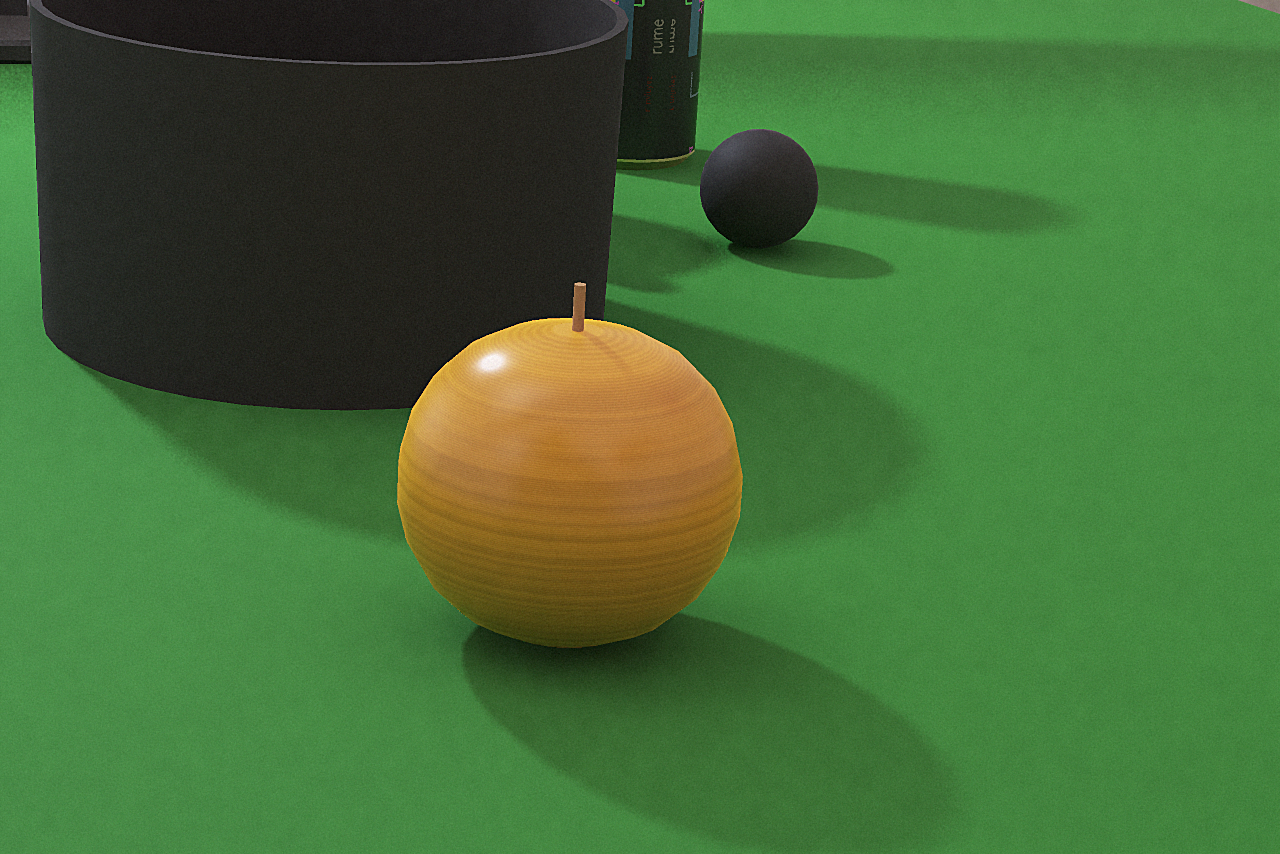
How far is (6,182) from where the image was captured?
942 mm

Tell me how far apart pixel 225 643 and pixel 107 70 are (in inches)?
7.91

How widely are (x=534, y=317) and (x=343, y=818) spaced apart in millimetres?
265

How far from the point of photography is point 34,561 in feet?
2.040

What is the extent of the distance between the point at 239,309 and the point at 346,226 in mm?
37

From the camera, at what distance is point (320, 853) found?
499 millimetres

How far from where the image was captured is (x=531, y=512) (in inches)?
21.88

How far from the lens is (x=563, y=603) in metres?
0.564

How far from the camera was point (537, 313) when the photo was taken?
75.5cm

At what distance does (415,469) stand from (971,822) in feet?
0.455

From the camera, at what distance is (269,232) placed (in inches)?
28.19

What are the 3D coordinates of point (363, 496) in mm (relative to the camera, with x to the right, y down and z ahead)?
(-68, 17, 673)

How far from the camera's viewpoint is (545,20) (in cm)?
83.7

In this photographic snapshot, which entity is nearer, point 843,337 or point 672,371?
point 672,371

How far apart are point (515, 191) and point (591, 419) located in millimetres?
189

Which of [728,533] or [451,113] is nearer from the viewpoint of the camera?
[728,533]

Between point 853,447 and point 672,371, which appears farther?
point 853,447

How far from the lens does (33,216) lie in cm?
90.2

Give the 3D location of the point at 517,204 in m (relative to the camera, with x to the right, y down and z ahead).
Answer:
(-0.033, -0.060, 0.736)

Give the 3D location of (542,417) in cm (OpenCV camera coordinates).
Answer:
(-2.0, -0.2, 55.8)

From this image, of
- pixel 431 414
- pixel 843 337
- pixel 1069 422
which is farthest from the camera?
pixel 843 337

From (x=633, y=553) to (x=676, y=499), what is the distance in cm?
1.4

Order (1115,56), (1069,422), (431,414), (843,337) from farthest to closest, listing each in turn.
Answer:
(1115,56)
(843,337)
(1069,422)
(431,414)
